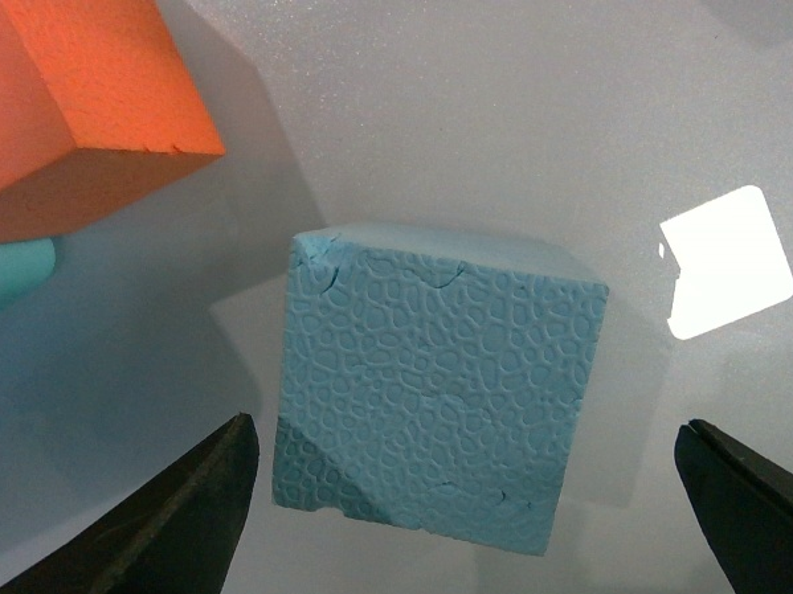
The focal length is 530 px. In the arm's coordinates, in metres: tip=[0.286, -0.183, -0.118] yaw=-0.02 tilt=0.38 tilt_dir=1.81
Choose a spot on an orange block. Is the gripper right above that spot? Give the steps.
Orange block: pixel (85, 106)
Spot straight below the gripper: (461, 432)
Error right in the picture: about -0.078 m
Error up in the picture: about 0.062 m
Picture right, in the arm's axes = (cos(yaw), sin(yaw)) = (cos(-0.02), sin(-0.02)) = (1.000, -0.020)
Picture up, in the arm's axes = (-sin(yaw), cos(yaw)) = (0.020, 1.000)
Move = error right * picture right + error up * picture up = -0.078 * (1.000, -0.020) + 0.062 * (0.020, 1.000) = (-0.077, 0.064) m
Goal = tip + move = (0.286, -0.183) + (-0.077, 0.064) = (0.209, -0.119) m
Distance to move = sqrt((-0.077)^2 + 0.064^2) = 0.100 m
Lined up (within 0.02 m)? 0.100 >= 0.02, so no
